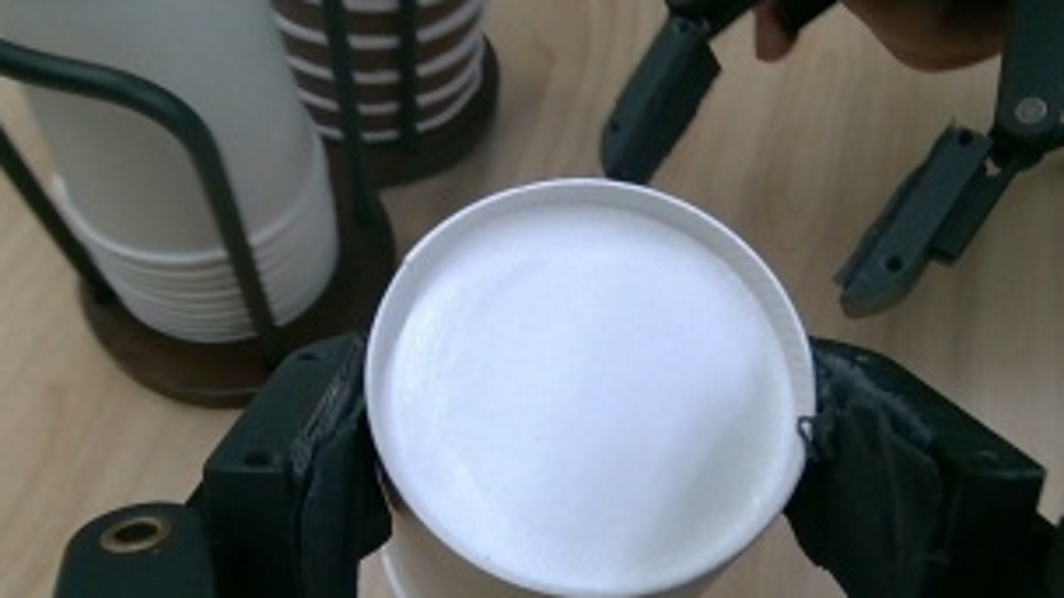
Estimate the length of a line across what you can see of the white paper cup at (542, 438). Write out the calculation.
Actual size ~ 5.1 cm
Opposite edges: (381, 456), (809, 409)
Size in pixels = sqrt((809 - 381)**2 + (456 - 409)**2) = 431 px
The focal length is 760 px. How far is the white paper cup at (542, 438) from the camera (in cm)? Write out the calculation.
Distance from the camera = focal length * actual size / size in pixels = 760 * 5.1 / 431 = 9.0 cm
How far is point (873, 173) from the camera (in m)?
0.322
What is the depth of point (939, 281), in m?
0.298
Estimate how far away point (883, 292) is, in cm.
15.5
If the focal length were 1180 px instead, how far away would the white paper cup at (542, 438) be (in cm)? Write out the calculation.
Distance from the camera = focal length * actual size / size in pixels = 1180 * 5.1 / 431 = 14.0 cm
